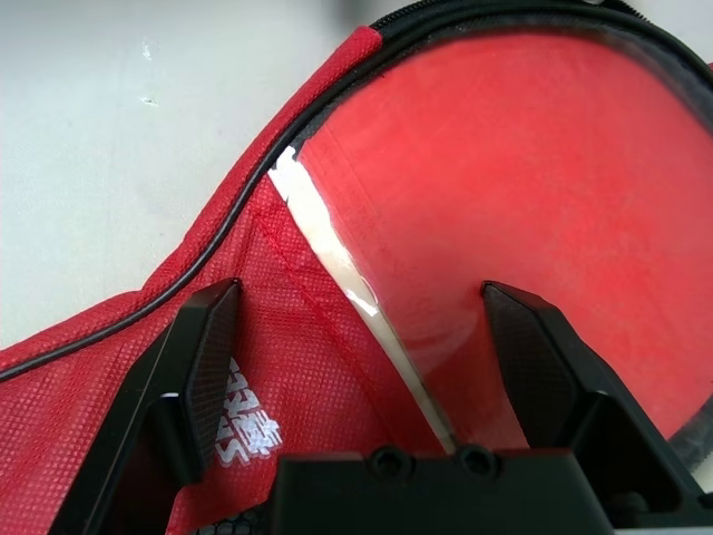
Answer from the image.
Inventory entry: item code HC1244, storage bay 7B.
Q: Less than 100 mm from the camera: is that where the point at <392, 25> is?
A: No
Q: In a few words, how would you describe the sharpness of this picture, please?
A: Mostly sharp and clear
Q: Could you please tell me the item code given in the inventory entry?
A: The item code is HC1244.
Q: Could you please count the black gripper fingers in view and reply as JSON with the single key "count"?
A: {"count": 2}
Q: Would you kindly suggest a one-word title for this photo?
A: Gripping
